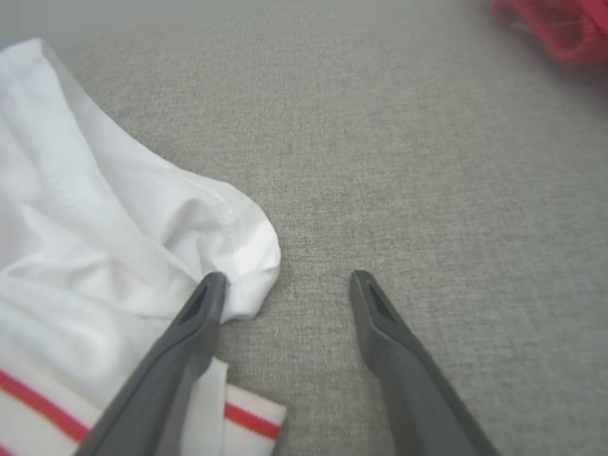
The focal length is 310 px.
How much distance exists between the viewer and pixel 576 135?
0.390 feet

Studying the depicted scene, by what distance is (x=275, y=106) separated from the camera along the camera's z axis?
15.2 cm

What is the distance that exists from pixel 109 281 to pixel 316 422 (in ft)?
0.229

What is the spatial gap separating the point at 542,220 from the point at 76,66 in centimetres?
29.3

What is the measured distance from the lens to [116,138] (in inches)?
4.26

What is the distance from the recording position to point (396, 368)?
0.070 metres

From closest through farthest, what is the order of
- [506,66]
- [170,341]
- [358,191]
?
[170,341]
[358,191]
[506,66]

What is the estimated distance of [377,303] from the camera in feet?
0.285

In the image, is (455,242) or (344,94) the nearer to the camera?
(455,242)

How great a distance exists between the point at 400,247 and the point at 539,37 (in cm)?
13.2

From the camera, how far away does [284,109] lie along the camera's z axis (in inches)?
5.86

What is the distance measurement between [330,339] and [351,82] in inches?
4.80

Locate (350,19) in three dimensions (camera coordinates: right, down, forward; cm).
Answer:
(2.8, -12.7, 20.1)

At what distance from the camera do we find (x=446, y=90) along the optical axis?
0.142 meters

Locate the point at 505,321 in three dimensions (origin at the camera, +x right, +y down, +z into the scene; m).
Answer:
(0.055, 0.025, 0.086)

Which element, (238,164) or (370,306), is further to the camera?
(238,164)

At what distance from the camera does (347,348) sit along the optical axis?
3.40 inches

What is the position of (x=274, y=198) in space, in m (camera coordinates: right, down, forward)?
(-0.011, -0.011, 0.118)

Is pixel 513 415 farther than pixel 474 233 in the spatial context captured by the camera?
No

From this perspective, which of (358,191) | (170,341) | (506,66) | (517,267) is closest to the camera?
(170,341)

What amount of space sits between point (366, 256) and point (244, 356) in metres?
0.048

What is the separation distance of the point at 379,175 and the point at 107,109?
15.6 centimetres

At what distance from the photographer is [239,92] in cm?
16.4
